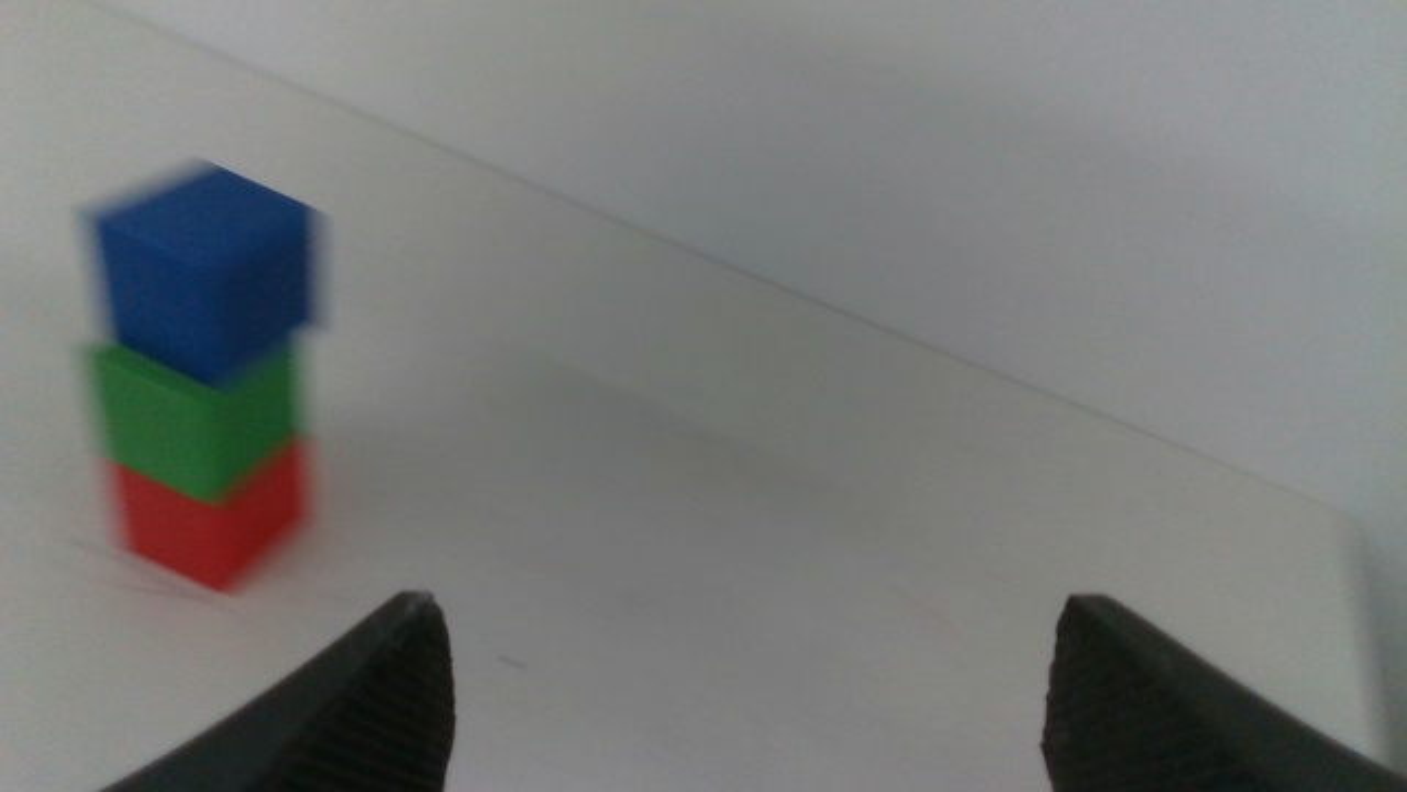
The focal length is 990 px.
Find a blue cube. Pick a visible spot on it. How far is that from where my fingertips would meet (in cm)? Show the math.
Where the fingertips would meet: pixel (759, 659), depth: about 11.9 cm
Blue cube: pixel (207, 240), depth: about 32.7 cm
Forward = object depth - fingertip depth = 32.7 - 11.9 = 20.8 cm
Right of the fingertips: about -16.9 cm
Down from the fingertips: about -8.2 cm
Distance = sqrt(forward^2 + right^2 + down^2) = sqrt(20.8^2 + (-16.9)^2 + (-8.2)^2) = 28.0 cm
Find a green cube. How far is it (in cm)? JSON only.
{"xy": [192, 432], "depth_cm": 34.7}
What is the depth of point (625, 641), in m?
0.415
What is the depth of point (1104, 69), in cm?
52.9
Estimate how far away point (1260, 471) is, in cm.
61.5
